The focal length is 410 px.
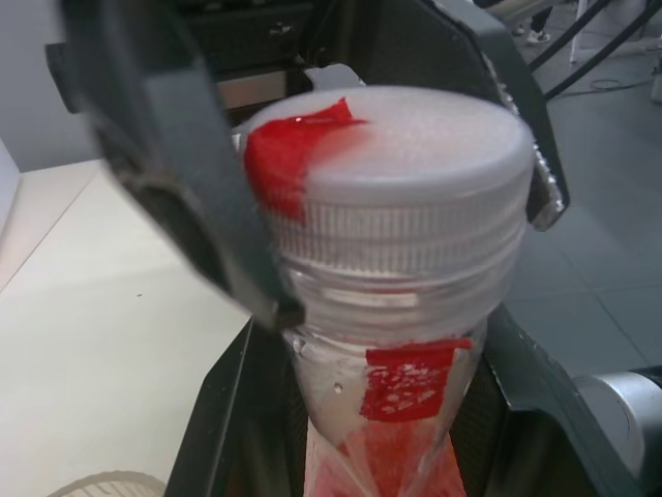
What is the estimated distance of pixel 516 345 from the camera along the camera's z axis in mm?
62

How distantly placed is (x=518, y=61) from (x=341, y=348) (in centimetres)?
5.0

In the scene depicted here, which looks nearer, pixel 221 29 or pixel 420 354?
pixel 420 354

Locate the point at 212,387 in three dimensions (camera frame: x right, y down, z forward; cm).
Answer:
(-1.8, 2.2, 6.3)

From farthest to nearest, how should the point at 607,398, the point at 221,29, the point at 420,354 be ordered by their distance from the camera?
the point at 607,398
the point at 221,29
the point at 420,354

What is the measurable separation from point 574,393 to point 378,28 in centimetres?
7.6

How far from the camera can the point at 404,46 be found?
7.6cm

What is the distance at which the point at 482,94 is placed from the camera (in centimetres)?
6.2

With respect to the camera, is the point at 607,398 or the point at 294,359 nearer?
the point at 294,359

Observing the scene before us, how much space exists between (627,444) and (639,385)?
0.160 feet

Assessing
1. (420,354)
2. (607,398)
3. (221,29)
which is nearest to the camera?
(420,354)

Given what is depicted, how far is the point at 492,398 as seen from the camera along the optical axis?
2.27 inches

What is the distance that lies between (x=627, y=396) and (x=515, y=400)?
30.9 cm

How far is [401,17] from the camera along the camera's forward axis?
7.6 centimetres

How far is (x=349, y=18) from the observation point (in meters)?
0.09

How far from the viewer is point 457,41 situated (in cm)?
6.5

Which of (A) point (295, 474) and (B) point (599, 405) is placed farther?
(B) point (599, 405)

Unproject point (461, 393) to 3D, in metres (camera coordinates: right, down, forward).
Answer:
(0.020, 0.022, 0.061)

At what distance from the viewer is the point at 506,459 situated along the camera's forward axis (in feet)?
0.19

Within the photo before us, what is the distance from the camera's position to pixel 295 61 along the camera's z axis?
0.10m

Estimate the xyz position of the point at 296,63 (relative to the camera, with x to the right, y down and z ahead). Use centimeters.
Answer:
(-0.9, -4.6, 10.2)

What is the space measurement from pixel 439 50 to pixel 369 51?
0.03m
